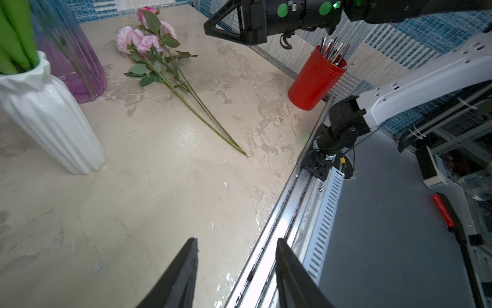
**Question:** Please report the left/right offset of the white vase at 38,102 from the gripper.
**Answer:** 212 millimetres to the left.

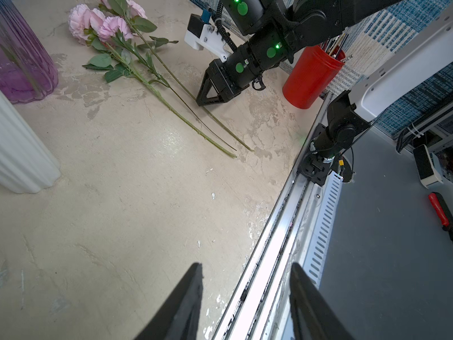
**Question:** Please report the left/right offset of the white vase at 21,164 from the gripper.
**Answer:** 264 millimetres to the left.

